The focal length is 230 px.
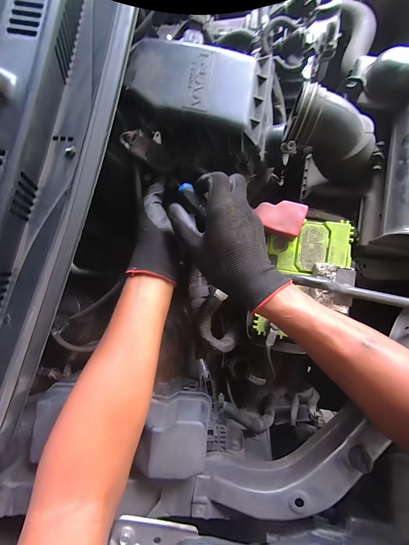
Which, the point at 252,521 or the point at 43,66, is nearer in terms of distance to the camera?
the point at 43,66

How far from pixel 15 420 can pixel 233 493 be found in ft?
0.855

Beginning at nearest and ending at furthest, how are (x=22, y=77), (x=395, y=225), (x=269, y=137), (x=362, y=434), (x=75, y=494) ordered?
(x=75, y=494) → (x=22, y=77) → (x=362, y=434) → (x=395, y=225) → (x=269, y=137)

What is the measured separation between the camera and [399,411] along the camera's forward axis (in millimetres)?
210

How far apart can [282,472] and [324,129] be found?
0.450 meters

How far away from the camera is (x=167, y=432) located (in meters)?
0.259

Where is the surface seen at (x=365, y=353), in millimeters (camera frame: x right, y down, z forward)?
(158, 80, 224)

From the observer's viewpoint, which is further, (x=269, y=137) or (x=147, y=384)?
(x=269, y=137)

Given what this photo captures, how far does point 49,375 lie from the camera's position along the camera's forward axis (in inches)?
14.94

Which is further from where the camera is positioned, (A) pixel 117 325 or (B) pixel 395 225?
(B) pixel 395 225

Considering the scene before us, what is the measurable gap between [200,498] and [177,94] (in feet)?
1.657

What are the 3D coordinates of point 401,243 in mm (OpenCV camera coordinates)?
(289, -42, 335)

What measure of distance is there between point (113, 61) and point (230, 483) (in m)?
0.503

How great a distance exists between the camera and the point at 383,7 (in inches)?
21.65

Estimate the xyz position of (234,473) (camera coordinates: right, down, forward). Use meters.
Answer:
(0.038, 0.259, 0.294)

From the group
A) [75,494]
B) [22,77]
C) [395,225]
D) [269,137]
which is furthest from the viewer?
[269,137]

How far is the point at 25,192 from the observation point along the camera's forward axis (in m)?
0.248

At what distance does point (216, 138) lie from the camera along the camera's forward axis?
12.22 inches

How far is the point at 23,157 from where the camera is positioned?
0.229 meters

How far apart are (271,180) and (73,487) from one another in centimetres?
51.9

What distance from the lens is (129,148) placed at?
301mm

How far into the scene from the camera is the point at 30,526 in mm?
186

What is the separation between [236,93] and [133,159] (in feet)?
0.525
